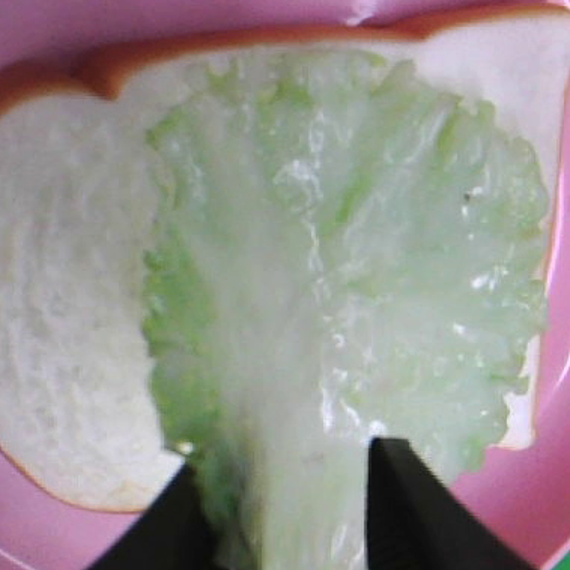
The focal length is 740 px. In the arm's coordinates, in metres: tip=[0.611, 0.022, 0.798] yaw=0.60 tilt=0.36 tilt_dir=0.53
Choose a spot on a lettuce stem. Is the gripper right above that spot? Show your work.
Lettuce stem: at (285, 527)
Where the gripper would land: (296, 493)
Offset right in the picture: about -0.007 m
Offset up in the picture: about 0.006 m (as if seen from straight overhead; perspective puts the point's pixel below the landing spot)
Picture right, in the arm's axes = (cos(yaw), sin(yaw)) = (cos(0.60), sin(0.60)) = (0.825, 0.565)
Picture up, in the arm's axes = (-sin(yaw), cos(yaw)) = (-0.565, 0.825)
Move = offset right * picture right + offset up * picture up = -0.007 * (0.825, 0.565) + 0.006 * (-0.565, 0.825) = (-0.009, 0.001) m
New position = tip + move = (0.611, 0.022) + (-0.009, 0.001) = (0.602, 0.023) m
Distance to move = sqrt((-0.009)^2 + 0.001^2) = 0.009 m
Lined up (within 0.02 m)? 0.009 < 0.02, so yes
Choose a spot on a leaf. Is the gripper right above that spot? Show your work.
Leaf: at (343, 271)
Where the gripper would land: (296, 493)
Offset right in the picture: about 0.011 m
Offset up in the picture: about 0.035 m
Picture right, in the arm's axes = (cos(yaw), sin(yaw)) = (cos(0.60), sin(0.60)) = (0.825, 0.565)
Picture up, in the arm's axes = (-sin(yaw), cos(yaw)) = (-0.565, 0.825)
Move = offset right * picture right + offset up * picture up = 0.011 * (0.825, 0.565) + 0.035 * (-0.565, 0.825) = (-0.011, 0.035) m
New position = tip + move = (0.611, 0.022) + (-0.011, 0.035) = (0.600, 0.057) m
Distance to move = sqrt((-0.011)^2 + 0.035^2) = 0.037 m
Lined up (within 0.02 m)? 0.037 >= 0.02, so no
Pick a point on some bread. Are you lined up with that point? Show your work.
Bread: at (29, 348)
Where the gripper would land: (296, 493)
Offset right in the picture: about -0.037 m
Offset up in the picture: about 0.013 m
Picture right, in the arm's axes = (cos(yaw), sin(yaw)) = (cos(0.60), sin(0.60)) = (0.825, 0.565)
Picture up, in the arm's axes = (-sin(yaw), cos(yaw)) = (-0.565, 0.825)
Move = offset right * picture right + offset up * picture up = -0.037 * (0.825, 0.565) + 0.013 * (-0.565, 0.825) = (-0.038, -0.010) m
New position = tip + move = (0.611, 0.022) + (-0.038, -0.010) = (0.573, 0.012) m
Distance to move = sqrt((-0.038)^2 + (-0.010)^2) = 0.039 m
Lined up (within 0.02 m)? 0.039 >= 0.02, so no
